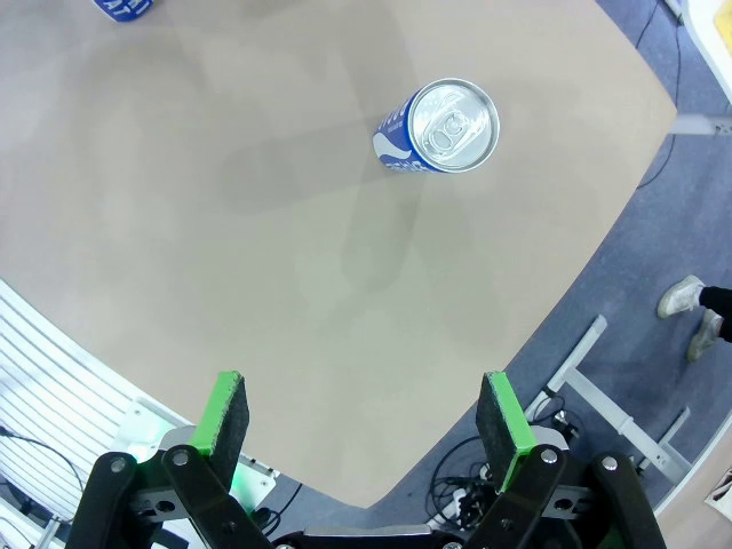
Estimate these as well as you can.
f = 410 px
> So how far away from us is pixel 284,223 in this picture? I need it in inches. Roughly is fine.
13 inches, roughly.
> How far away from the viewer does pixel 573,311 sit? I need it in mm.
I'd say 1434 millimeters.
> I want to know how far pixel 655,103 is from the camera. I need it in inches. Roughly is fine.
Around 14 inches.
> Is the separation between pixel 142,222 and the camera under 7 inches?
no
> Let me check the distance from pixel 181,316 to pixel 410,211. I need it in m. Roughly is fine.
Best guess: 0.23 meters.
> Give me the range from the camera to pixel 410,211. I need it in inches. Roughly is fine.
Roughly 14 inches.
